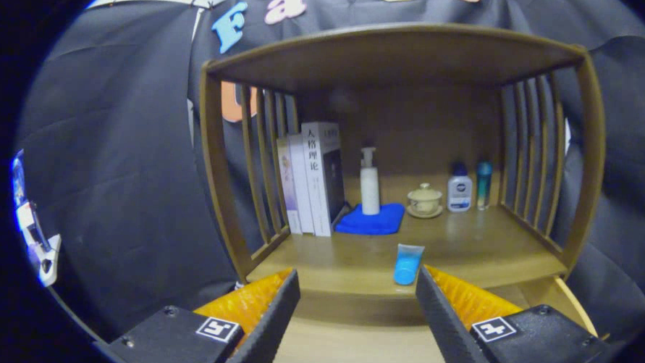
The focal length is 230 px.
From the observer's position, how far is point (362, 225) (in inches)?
18.97

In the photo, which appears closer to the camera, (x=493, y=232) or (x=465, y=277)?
(x=465, y=277)

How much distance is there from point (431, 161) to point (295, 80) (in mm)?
377

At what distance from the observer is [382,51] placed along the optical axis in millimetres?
266

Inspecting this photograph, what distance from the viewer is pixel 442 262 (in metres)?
0.316

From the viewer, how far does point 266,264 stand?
389mm

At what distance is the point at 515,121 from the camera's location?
379mm

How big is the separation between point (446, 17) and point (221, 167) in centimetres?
89.2

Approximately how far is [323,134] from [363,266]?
0.290 m

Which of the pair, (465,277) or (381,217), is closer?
(465,277)

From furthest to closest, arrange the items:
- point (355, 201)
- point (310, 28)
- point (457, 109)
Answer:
point (310, 28), point (355, 201), point (457, 109)

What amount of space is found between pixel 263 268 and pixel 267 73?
0.376 meters

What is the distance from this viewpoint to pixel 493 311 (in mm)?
67

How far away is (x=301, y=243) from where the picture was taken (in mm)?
463

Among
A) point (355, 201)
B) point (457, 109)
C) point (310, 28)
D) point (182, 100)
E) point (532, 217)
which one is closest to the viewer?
point (532, 217)

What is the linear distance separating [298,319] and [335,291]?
0.515 ft

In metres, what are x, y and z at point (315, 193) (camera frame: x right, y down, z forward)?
(-0.014, 0.026, 0.469)

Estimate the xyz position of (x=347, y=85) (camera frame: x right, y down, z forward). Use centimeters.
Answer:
(4.9, -24.7, 47.9)

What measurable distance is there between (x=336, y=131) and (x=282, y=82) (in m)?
0.195

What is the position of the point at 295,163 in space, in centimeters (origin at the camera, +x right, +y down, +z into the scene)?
(-5.4, -4.1, 46.4)

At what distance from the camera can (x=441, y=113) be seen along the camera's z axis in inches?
19.01

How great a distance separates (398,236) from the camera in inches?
17.26

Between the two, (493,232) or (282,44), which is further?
(493,232)
